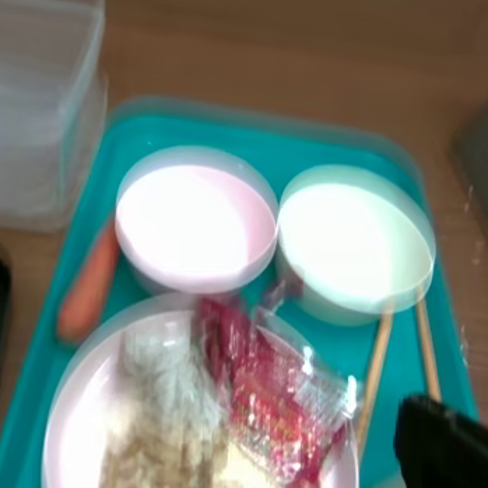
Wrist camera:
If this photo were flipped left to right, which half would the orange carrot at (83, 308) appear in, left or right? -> right
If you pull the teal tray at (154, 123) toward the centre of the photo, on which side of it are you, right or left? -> right
